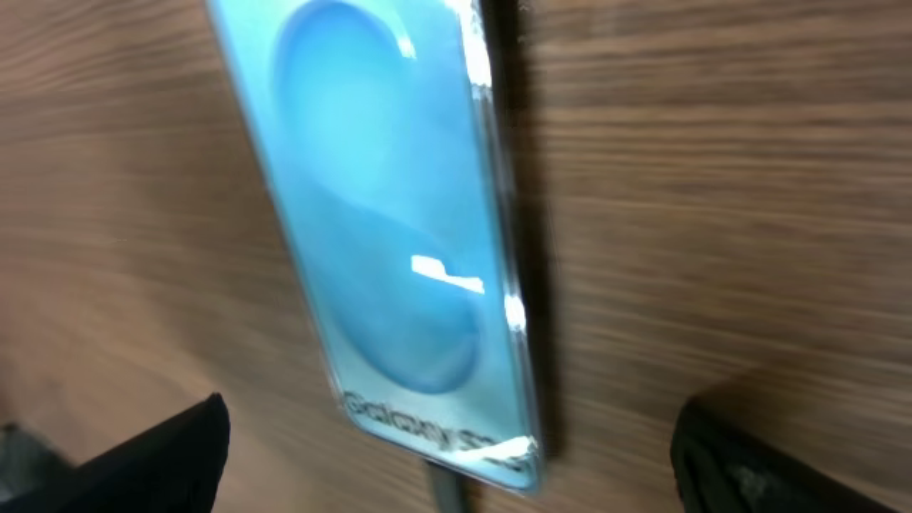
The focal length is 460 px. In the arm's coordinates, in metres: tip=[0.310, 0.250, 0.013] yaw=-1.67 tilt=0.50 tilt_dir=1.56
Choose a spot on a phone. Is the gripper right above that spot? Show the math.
Phone: pixel (362, 71)
Going straight down, the gripper lands at: (485, 376)
Gap right in the image ≈ -0.030 m
Gap up in the image ≈ 0.065 m
Image right, in the arm's axes = (cos(yaw), sin(yaw)) = (cos(-1.67), sin(-1.67)) = (-0.099, -0.995)
Image up, in the arm's axes = (-sin(yaw), cos(yaw)) = (0.995, -0.099)
Move = gap right × image right + gap up × image up = -0.030 × (-0.099, -0.995) + 0.065 × (0.995, -0.099) = (0.068, 0.023) m
Goal = tip + move = (0.310, 0.250) + (0.068, 0.023) = (0.378, 0.273) m
Distance to move = √(0.068² + 0.023²) = 0.072 m
Lined up (within 0.02 m)? 0.072 ≥ 0.02, so no
